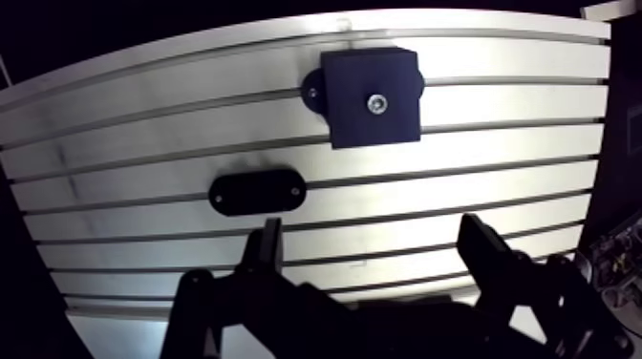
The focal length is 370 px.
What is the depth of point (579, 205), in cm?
39.9
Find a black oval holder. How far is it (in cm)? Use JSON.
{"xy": [255, 191], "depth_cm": 37.4}
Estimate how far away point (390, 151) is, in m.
0.370
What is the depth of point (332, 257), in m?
0.432
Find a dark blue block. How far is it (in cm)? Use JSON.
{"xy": [371, 95], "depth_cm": 27.6}
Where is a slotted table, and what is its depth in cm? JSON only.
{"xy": [496, 162], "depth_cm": 37.4}
